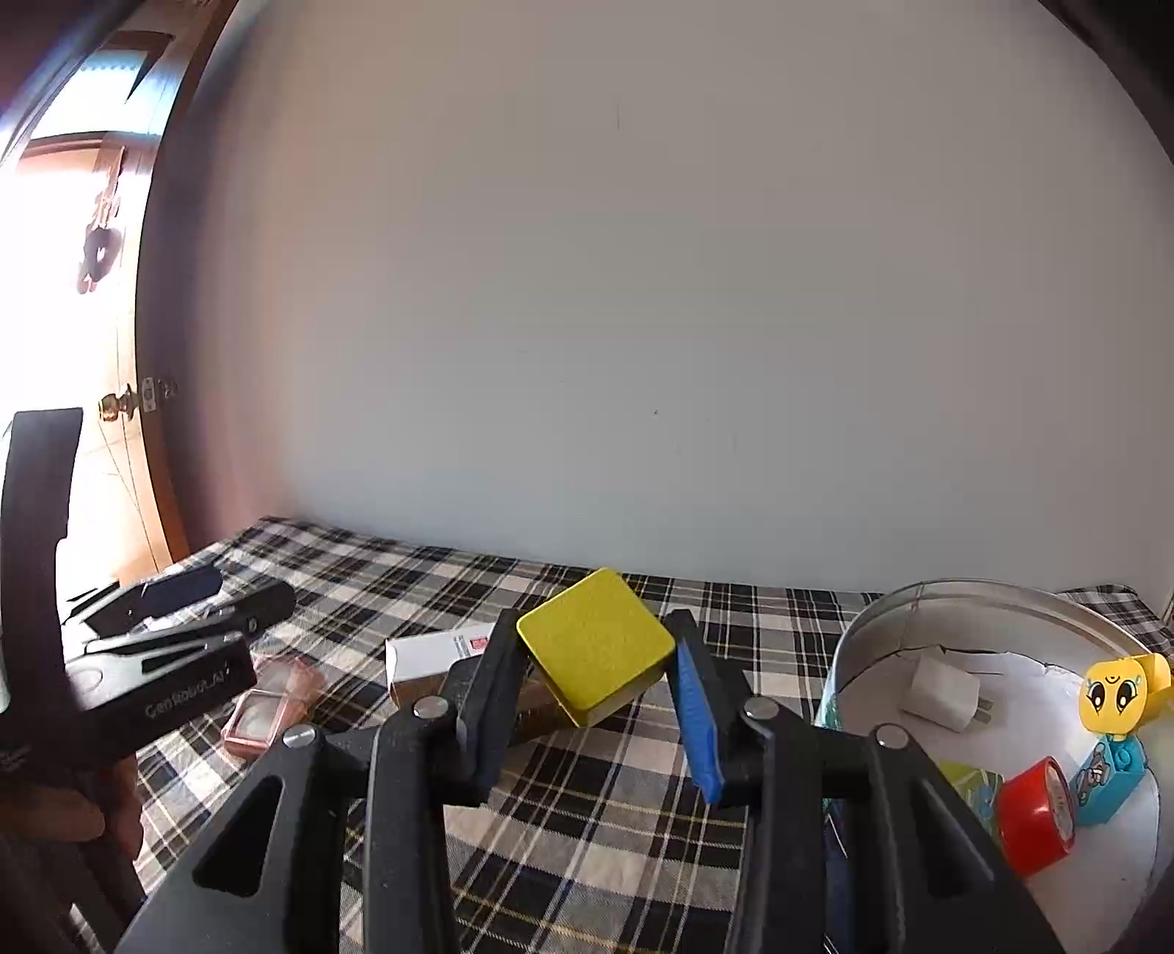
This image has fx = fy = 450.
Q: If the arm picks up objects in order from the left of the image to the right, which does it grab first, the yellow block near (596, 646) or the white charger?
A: The yellow block.
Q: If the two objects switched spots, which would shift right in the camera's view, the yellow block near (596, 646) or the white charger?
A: The yellow block.
